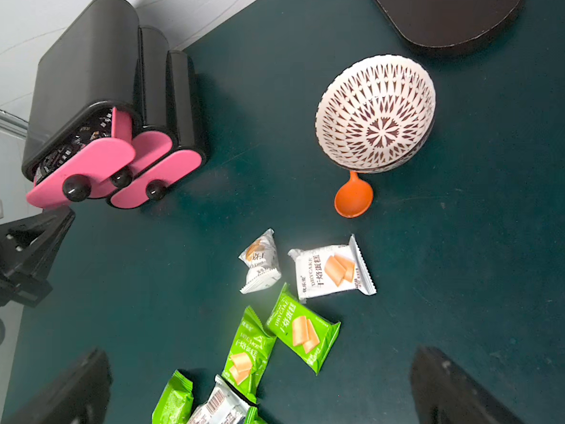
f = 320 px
Reading the camera's view from left to right, is the gripper reached after the white biscuit-printed packet @ (331, 270)?
a) no b) yes
=> a) no
Would a small rightward step of the gripper, as seen by the wrist camera, shrink its side-to-side gap to the white biscuit-printed packet @ (331, 270)?
a) no b) yes
=> b) yes
